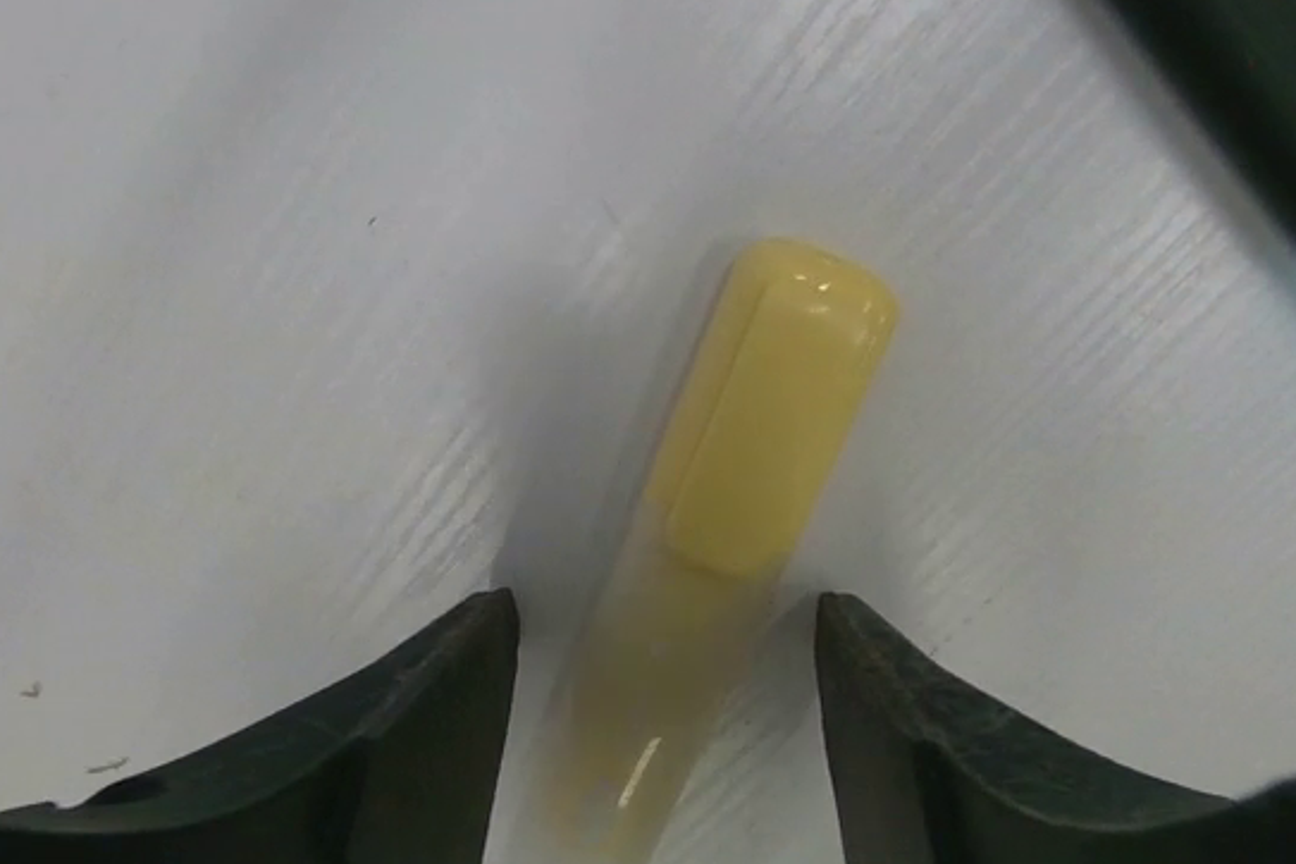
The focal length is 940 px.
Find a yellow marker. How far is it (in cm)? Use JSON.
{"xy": [803, 323], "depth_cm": 12.0}
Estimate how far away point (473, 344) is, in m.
0.137
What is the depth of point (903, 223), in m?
0.130
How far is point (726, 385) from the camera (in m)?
0.123
